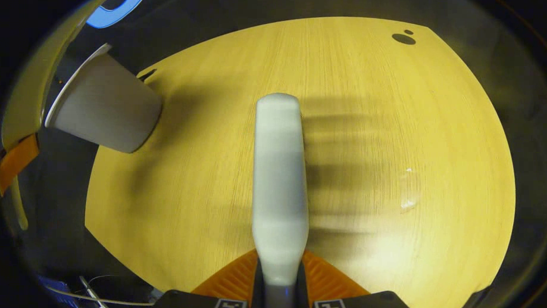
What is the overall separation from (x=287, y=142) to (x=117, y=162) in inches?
17.70

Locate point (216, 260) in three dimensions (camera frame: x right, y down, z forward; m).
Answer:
(-0.076, 0.156, 0.205)

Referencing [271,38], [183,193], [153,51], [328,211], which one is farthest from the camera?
[153,51]

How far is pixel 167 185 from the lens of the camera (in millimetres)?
270

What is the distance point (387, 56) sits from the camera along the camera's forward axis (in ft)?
0.79

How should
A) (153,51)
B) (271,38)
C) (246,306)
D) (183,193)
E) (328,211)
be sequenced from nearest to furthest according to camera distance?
(246,306) < (328,211) < (183,193) < (271,38) < (153,51)

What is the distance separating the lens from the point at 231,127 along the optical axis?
268 mm

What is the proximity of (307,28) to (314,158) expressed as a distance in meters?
0.34

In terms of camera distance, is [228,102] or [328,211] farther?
[228,102]

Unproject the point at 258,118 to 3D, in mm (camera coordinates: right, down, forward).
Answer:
(-11, -30, 138)

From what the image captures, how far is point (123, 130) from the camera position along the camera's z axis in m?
0.27

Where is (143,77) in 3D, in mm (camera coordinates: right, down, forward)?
(-419, -294, 462)

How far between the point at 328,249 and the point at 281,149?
0.461 feet

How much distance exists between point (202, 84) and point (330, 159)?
287 mm

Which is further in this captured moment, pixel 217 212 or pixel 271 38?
pixel 271 38

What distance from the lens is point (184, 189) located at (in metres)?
0.26

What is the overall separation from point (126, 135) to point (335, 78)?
1.266 feet

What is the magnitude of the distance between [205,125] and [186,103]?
92 mm

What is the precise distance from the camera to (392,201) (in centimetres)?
17.2

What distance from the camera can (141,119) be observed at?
301 millimetres

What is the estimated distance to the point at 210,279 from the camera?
0.275 feet

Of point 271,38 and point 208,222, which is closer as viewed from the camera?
point 208,222

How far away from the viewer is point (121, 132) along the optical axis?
273 millimetres
